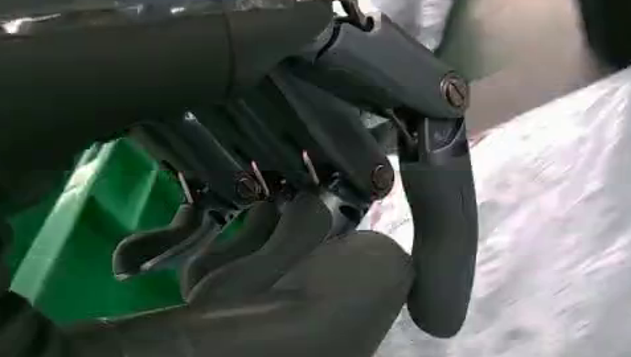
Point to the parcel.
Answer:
[623, 347]

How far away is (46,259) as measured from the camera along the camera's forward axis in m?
0.23

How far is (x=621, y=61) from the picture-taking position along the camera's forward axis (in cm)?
27.3

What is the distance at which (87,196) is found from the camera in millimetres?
254

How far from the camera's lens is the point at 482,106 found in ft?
1.01

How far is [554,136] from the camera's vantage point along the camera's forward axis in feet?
0.80

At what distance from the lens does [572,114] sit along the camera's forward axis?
24.9cm

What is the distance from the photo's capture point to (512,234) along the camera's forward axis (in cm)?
21.3
